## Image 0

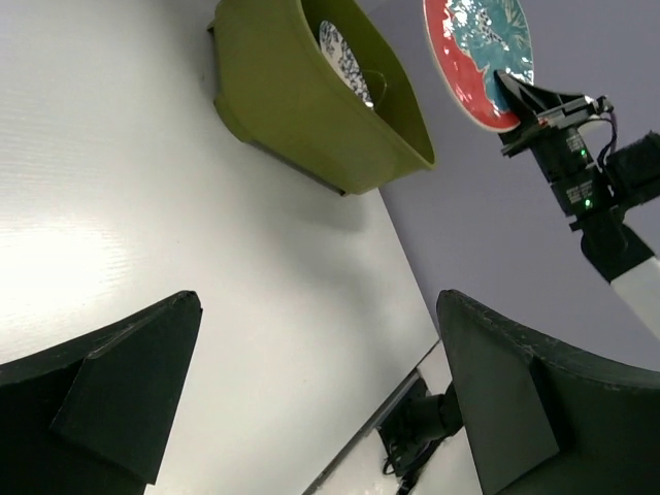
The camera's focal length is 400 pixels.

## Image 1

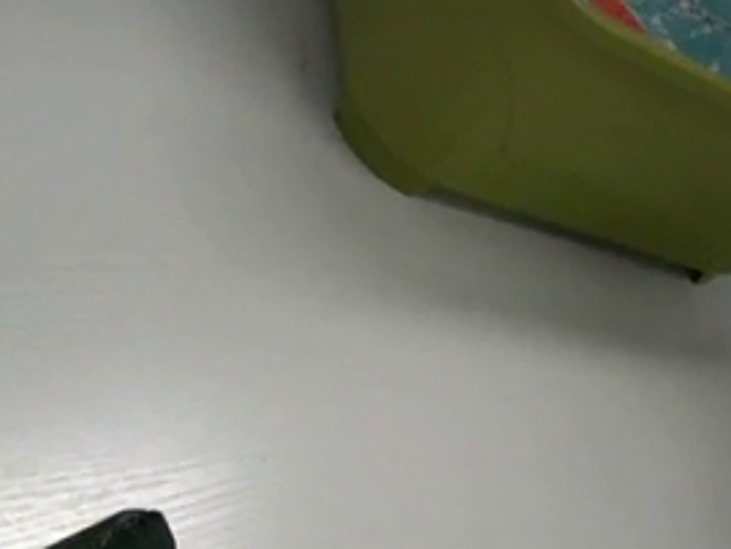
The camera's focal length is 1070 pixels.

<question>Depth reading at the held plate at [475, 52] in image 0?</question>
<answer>Around 46.2 cm.</answer>
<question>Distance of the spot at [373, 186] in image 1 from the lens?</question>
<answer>Around 60.4 cm.</answer>
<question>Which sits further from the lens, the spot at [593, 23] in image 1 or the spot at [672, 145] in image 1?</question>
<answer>The spot at [672, 145] in image 1.</answer>
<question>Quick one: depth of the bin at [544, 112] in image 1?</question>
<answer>Around 54.4 cm.</answer>
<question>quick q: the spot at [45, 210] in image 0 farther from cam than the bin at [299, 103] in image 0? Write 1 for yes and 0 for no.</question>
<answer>0</answer>
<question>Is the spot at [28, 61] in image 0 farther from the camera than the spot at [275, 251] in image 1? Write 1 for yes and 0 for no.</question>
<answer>0</answer>
